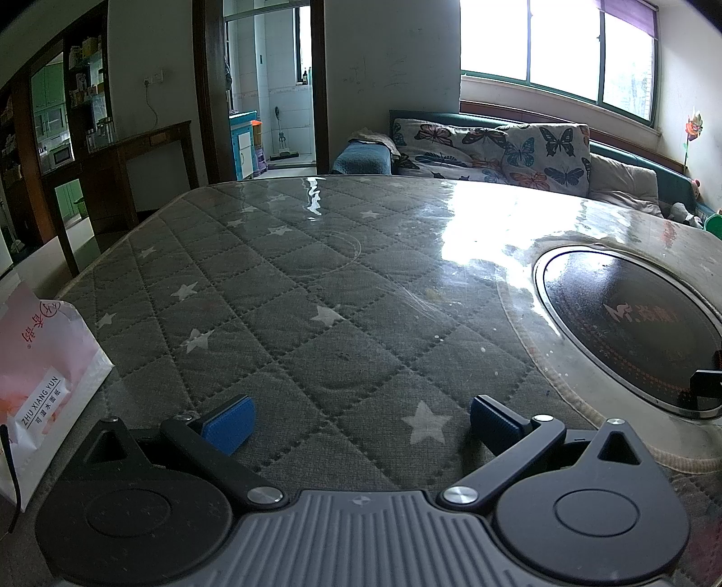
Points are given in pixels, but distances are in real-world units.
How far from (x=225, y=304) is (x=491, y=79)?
8.610 feet

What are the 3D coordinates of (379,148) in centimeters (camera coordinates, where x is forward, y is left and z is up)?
(135.3, -7.0, 75.6)

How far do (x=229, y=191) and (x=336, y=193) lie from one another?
183mm

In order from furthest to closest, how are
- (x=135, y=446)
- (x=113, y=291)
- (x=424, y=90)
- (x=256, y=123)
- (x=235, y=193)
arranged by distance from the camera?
(x=256, y=123), (x=424, y=90), (x=235, y=193), (x=113, y=291), (x=135, y=446)

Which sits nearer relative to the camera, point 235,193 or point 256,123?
point 235,193

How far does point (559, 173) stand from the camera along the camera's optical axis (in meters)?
1.481

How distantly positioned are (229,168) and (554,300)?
242.3 centimetres

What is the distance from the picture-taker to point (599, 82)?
1.739 m

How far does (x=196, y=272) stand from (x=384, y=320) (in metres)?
0.180

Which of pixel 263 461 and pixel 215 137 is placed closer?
pixel 263 461

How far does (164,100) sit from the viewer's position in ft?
5.348

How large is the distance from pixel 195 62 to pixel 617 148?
2.840 m

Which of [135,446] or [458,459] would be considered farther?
[458,459]

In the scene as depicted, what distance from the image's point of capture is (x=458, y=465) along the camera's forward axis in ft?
0.445

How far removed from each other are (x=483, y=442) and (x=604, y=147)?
90.01 inches

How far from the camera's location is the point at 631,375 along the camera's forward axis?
0.172 meters

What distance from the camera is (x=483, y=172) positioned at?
1.506m

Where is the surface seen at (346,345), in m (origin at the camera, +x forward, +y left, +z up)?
(0.199, 0.010, -0.015)

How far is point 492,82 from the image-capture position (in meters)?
1.880

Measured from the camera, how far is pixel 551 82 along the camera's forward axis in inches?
74.12

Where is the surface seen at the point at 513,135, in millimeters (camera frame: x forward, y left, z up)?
(1452, -789, 966)

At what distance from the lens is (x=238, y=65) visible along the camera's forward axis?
9.677ft

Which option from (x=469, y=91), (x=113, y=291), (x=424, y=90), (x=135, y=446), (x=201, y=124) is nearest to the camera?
(x=135, y=446)
